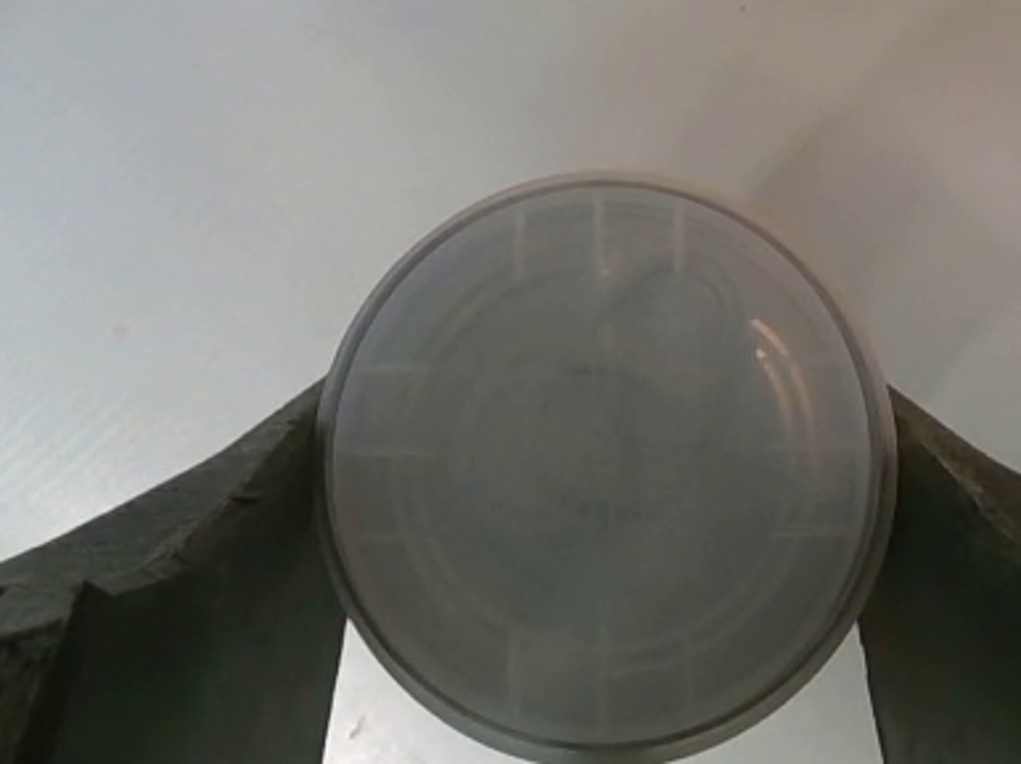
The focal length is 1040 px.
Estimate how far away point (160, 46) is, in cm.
28.4
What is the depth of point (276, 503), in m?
0.102
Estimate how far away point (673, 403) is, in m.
0.113
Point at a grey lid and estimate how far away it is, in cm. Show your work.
Position in the image: (607, 429)
Endpoints: (607, 178), (607, 754)
Apparent span = 754 - 178 = 576 px
Actual span ~ 6.2 cm
Distance from the camera = focal length * actual span / apparent span = 1040 * 6.2 / 576 = 11.2 cm
